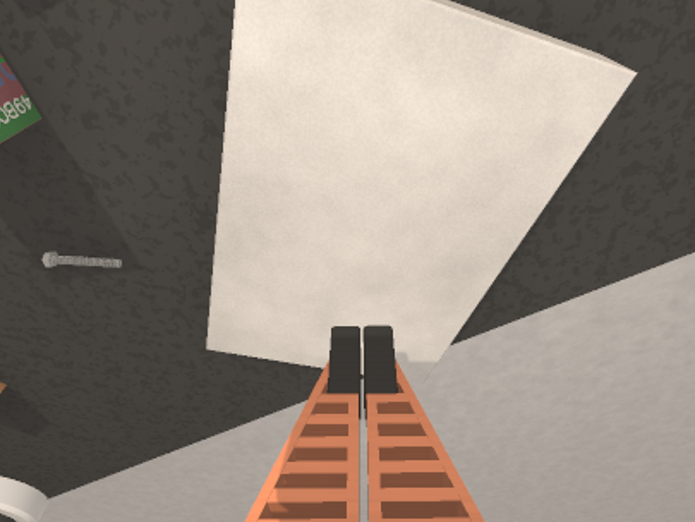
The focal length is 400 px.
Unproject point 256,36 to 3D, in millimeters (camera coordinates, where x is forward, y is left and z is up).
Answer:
(103, 24, 59)

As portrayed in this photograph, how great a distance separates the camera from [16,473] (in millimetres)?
339

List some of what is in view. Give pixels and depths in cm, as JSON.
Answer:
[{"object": "bolt", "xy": [81, 261], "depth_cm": 18.2}, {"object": "box", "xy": [381, 157], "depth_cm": 12.5}]

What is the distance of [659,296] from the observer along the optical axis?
55.48 inches

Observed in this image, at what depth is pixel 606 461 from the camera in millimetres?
2280

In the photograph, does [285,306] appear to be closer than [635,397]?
Yes

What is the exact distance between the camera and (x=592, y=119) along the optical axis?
0.379 ft

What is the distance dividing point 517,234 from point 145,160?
0.14m

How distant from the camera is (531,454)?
2229 mm

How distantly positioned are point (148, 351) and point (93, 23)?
0.554 ft

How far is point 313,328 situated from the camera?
0.590ft

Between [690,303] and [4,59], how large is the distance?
6.255 feet

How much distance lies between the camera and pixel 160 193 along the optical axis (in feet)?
0.54

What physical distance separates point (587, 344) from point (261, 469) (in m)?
1.89

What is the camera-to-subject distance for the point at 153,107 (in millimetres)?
140

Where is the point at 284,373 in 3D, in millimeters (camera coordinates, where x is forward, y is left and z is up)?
(245, 38, -68)
